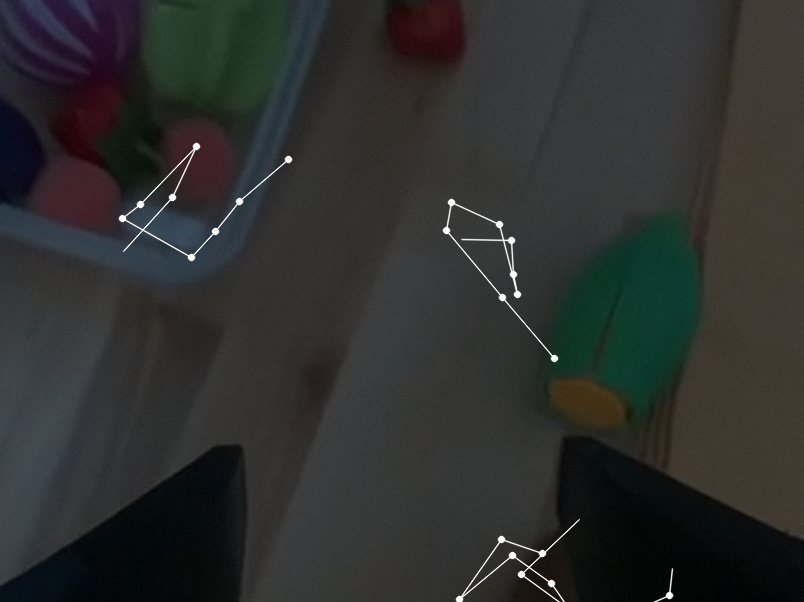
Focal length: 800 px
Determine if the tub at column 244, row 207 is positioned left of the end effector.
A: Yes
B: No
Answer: A
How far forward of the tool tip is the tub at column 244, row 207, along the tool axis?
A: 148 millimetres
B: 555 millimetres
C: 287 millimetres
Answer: A
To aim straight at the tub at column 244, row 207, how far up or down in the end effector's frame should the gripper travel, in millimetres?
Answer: up by 9 millimetres
